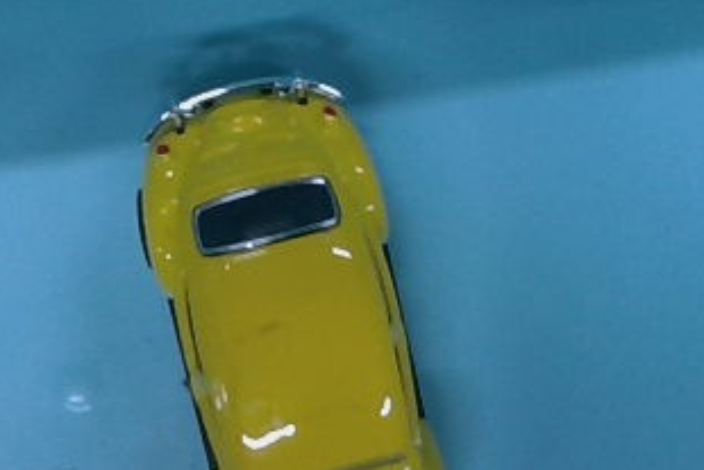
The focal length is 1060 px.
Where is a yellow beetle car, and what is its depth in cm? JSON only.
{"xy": [262, 212], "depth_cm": 19.2}
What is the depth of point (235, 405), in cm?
19.2
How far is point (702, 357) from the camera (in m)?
0.233
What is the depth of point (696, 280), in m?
0.232
